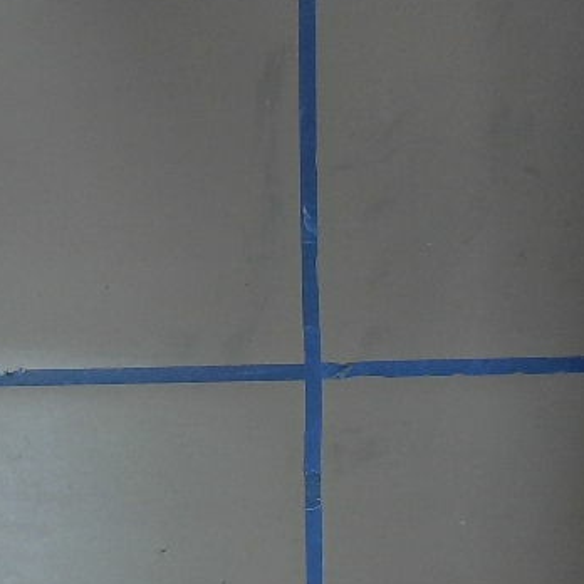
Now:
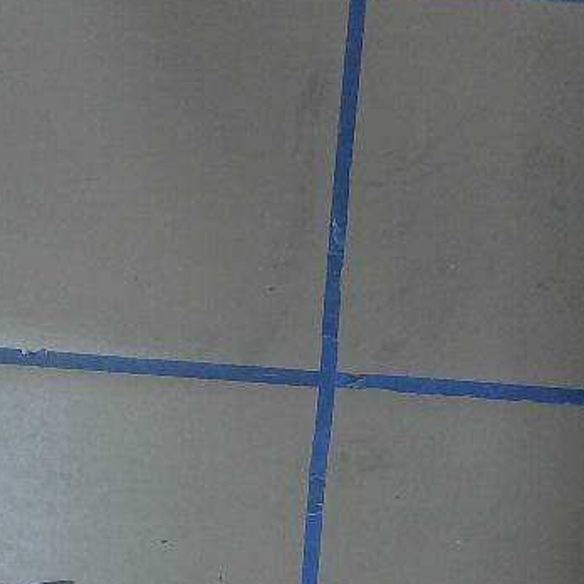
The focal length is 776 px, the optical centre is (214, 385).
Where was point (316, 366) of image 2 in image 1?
[300, 359]
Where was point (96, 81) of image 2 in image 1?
[46, 88]
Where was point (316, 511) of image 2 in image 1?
[314, 505]
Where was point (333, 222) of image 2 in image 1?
[303, 210]
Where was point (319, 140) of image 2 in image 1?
[281, 127]
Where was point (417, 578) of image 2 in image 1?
[422, 563]
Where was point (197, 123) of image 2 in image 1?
[154, 121]
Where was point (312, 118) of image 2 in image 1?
[272, 105]
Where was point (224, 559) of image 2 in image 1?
[225, 564]
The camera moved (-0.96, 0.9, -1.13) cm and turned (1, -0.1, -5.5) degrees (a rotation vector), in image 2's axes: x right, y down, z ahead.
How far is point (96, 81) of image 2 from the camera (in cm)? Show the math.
In image 1: (46, 88)
Lens distortion: small
Corrected for the turn = (46, 88) rotated by (-1, 0.1, 5.5) degrees = (77, 89)
Disparity in x = 77 − 96 = -19 px
Pixels from centre = 77 − 214 = -137 px
Depth = (focal length × move right − pixels from centre × move ahead) ÷ disparity = (776 × (-0.96) − (-137) × (-1.13)) ÷ (-19) = (-744.96 − 154.81) ÷ (-19) = -899.77 ÷ (-19) = 47.4 cm
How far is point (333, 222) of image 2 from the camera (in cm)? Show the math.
In image 1: (303, 210)
Lens distortion: small
Corrected for the turn = (303, 210) rotated by (-1, 0.1, 5.5) degrees = (320, 233)
Disparity in x = 320 − 333 = -13 px
Pixels from centre = 320 − 214 = 106 px
Depth = (focal length × move right − pixels from centre × move ahead) ÷ disparity = (776 × (-0.96) − 106 × (-1.13)) ÷ (-13) = (-744.96 − (-119.78)) ÷ (-13) = -625.18 ÷ (-13) = 48.1 cm
